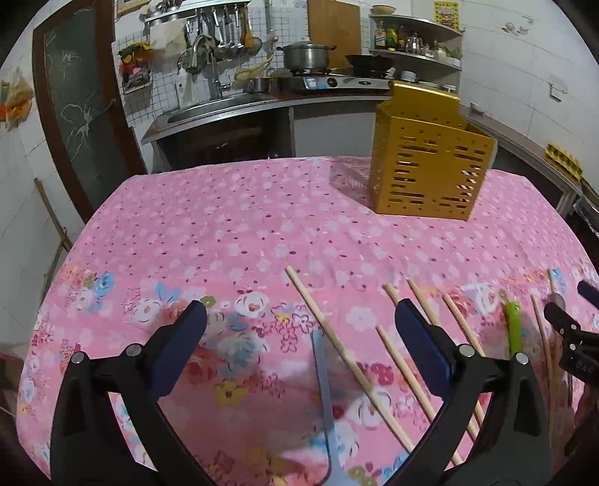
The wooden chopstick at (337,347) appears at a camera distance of 167 mm.
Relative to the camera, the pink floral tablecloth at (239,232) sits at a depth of 269 mm.
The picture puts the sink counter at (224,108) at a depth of 779 mm.
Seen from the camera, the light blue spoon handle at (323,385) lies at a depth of 146 mm.
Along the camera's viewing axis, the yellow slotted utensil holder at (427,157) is 226 mm out.
